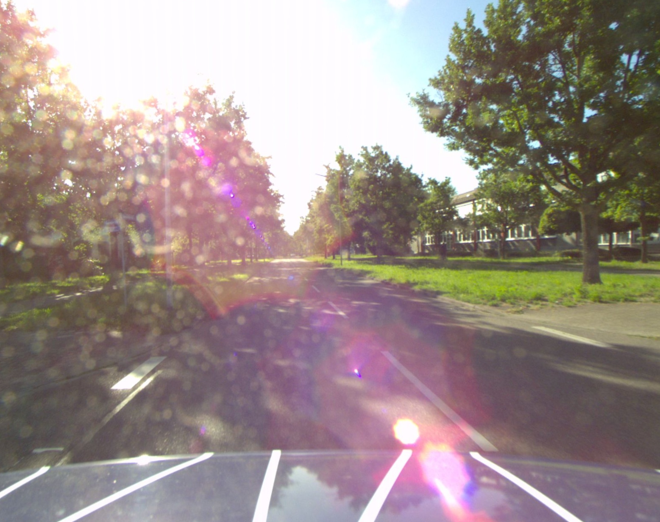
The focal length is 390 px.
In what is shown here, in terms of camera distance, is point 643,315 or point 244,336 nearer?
point 244,336

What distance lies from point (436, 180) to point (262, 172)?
27.9 metres

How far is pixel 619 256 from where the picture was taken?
27.8 m

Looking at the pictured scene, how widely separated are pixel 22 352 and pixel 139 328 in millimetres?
2297

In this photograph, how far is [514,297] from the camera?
38.3ft

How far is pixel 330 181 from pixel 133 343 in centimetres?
3820

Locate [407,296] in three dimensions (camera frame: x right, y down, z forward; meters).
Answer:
(2.63, 1.27, 14.48)

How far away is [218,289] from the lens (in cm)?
1629

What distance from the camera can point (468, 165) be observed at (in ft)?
45.1

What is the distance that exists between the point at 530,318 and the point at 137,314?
9.60 m

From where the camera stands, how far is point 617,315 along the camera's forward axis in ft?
31.7

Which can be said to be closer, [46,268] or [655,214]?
[655,214]

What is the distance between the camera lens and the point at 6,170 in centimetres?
1365

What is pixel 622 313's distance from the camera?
32.6ft

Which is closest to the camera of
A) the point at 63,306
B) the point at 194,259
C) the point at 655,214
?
the point at 63,306

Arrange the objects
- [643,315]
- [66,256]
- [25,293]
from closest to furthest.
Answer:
1. [643,315]
2. [25,293]
3. [66,256]

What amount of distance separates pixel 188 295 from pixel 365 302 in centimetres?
645

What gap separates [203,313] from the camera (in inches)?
404

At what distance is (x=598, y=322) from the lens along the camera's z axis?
363 inches

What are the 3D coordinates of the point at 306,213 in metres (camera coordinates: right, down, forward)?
(-4.63, -8.32, 67.83)

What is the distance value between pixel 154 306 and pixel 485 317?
9221 mm

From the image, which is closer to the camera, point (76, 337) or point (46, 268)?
point (76, 337)

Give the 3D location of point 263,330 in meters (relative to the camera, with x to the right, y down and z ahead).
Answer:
(-1.52, 1.54, 8.43)
